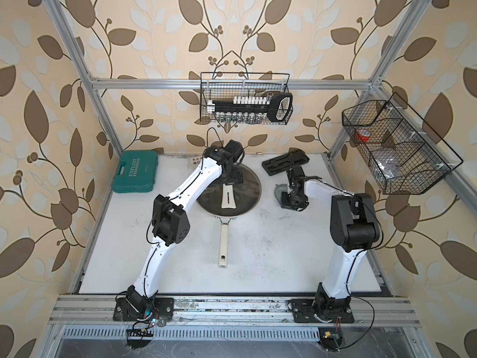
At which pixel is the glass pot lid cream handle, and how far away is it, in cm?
(225, 201), 87.1 cm
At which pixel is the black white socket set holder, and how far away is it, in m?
(242, 110), 0.872 m
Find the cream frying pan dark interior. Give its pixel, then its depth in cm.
(225, 215), 87.6 cm
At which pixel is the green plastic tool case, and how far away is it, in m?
(138, 170), 1.092 m
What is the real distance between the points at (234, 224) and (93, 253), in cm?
58.9
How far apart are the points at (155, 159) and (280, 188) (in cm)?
65.3
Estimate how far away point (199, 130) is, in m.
1.135
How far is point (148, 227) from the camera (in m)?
0.514
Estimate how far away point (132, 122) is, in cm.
110.3
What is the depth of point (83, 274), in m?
0.850
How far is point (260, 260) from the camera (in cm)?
86.7
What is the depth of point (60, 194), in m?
0.785
